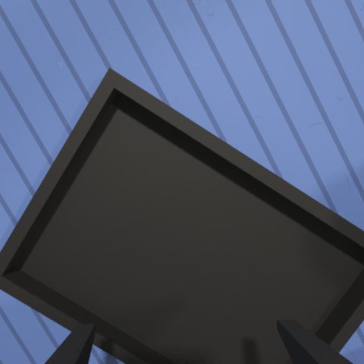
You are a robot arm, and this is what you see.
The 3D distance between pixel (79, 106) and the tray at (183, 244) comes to 0.098m.
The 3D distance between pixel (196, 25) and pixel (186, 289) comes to 0.148m.
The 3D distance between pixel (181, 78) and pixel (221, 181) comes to 0.061m.
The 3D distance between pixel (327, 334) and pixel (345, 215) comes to 0.068m.
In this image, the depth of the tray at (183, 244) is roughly 0.220m.
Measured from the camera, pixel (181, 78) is 0.210m away.
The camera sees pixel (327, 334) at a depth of 0.221m.
